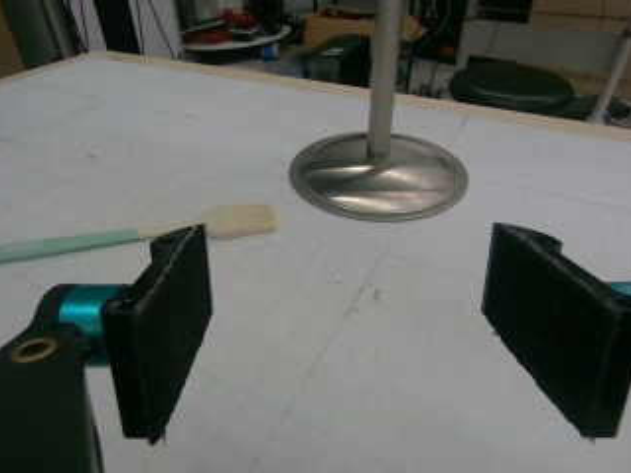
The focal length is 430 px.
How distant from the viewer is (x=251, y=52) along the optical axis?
296.6cm

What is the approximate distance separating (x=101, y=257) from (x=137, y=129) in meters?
0.214

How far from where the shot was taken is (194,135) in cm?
43.1

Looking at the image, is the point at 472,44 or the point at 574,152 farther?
the point at 472,44

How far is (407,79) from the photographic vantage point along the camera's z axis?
177.6 cm

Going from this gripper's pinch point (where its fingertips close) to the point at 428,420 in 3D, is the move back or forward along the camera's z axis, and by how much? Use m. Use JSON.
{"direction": "forward", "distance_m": 0.077}

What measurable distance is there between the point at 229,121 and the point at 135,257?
0.742ft

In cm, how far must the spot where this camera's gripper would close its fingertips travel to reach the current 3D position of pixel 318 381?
11.2

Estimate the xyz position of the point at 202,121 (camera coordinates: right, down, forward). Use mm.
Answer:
(-122, -124, 458)

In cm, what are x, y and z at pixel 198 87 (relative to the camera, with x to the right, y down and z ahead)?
(-15.2, -19.3, 54.9)

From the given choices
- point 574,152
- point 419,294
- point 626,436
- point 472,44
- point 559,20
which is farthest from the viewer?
point 559,20

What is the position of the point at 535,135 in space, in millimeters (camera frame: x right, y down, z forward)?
(211, -98, 417)

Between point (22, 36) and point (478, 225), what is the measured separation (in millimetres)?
2484

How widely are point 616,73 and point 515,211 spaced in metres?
1.720

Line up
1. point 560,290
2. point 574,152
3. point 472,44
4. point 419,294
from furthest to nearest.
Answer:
point 472,44 → point 574,152 → point 419,294 → point 560,290

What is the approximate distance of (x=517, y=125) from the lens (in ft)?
1.435

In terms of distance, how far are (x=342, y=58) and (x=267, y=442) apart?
170.0cm

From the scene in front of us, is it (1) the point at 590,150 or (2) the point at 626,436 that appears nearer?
(2) the point at 626,436

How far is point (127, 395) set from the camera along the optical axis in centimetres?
6.7

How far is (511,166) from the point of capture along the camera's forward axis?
0.369 meters

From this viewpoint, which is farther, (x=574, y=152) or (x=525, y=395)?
(x=574, y=152)

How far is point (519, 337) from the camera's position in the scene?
91mm

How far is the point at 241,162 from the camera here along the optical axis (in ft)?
1.249

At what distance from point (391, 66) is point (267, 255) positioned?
0.161 meters

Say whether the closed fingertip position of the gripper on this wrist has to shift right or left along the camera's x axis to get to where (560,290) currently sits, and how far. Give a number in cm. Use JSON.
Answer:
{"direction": "right", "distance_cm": 3.8}

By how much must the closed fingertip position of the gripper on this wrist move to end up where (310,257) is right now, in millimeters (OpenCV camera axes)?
(-9, 7, 164)

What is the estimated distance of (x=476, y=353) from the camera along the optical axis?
0.712 ft
